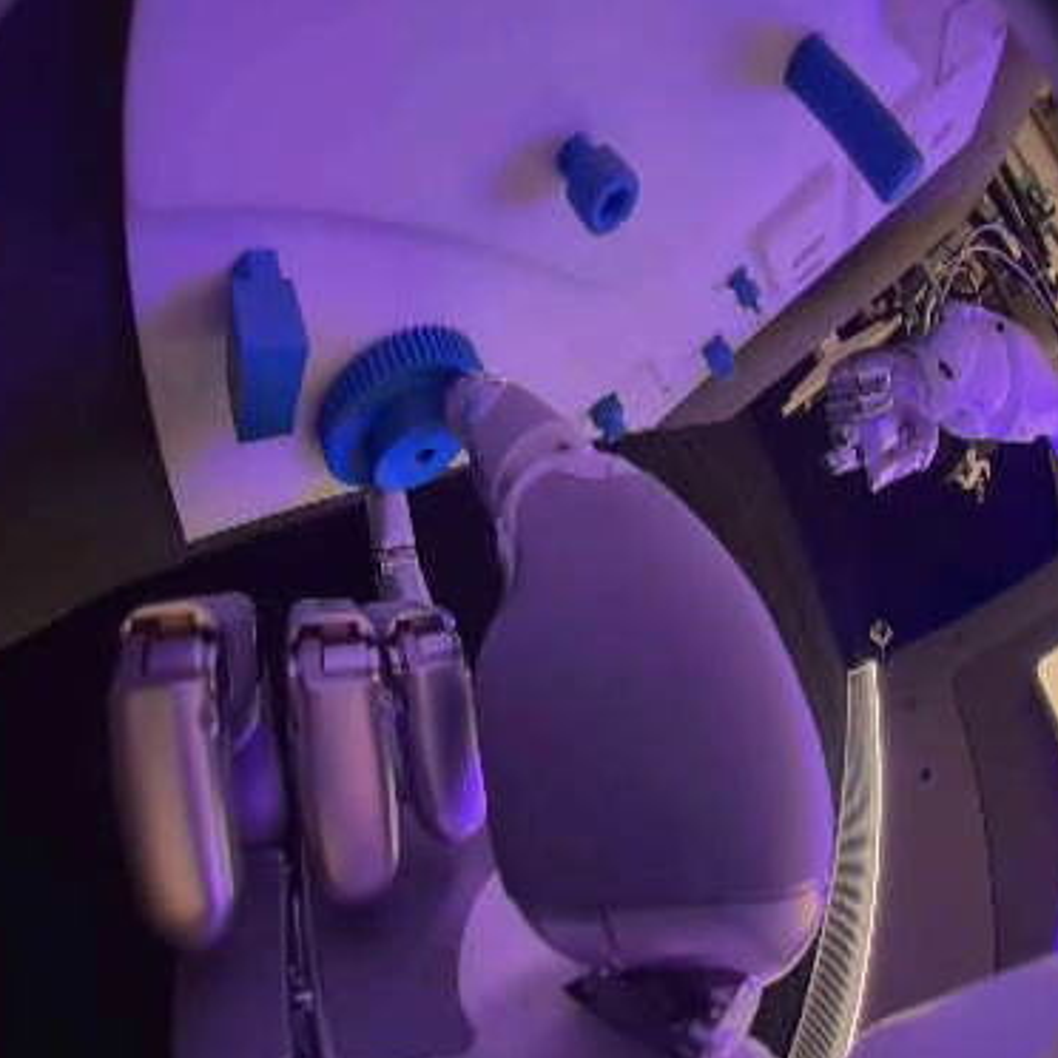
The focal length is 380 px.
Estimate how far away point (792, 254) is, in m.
0.149
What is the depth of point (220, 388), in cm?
8.0
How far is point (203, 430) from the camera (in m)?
0.087
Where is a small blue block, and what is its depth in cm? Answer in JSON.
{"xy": [265, 345], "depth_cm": 5.3}
